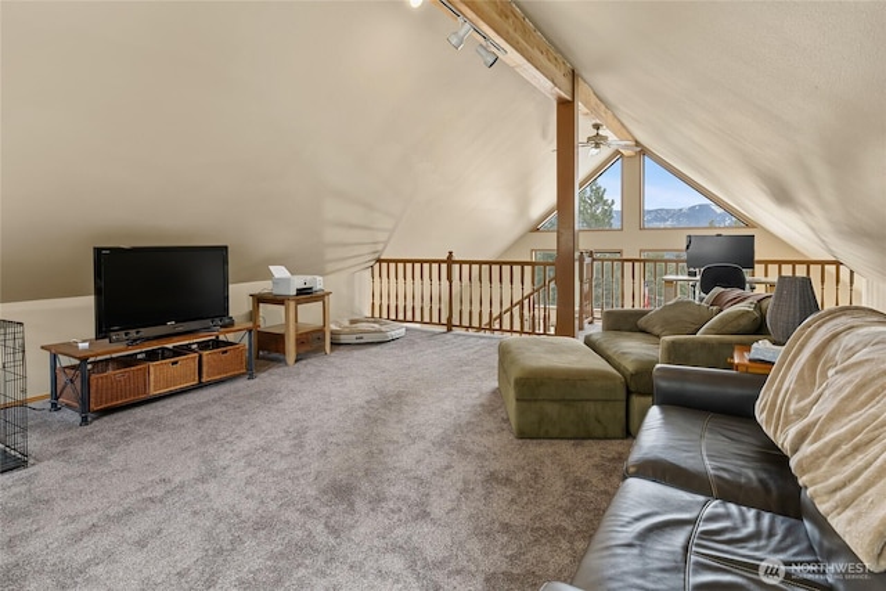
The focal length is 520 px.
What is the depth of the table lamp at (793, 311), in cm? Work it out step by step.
Edges: (783, 275), (783, 344)
Actual size ≈ 31.3 cm
Size in the image = 344 - 275 = 69 px
Distance = focal length × actual size / size in the image = 520 × 31.3 / 69 = 235.9 cm
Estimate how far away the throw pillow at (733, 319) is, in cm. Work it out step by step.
Edges: (700, 329), (761, 325)
Actual size ≈ 34.3 cm
Size in the image = √((761 - 700)² + (329 - 325)²) = 61 px
Distance = focal length × actual size / size in the image = 520 × 34.3 / 61 = 292.4 cm
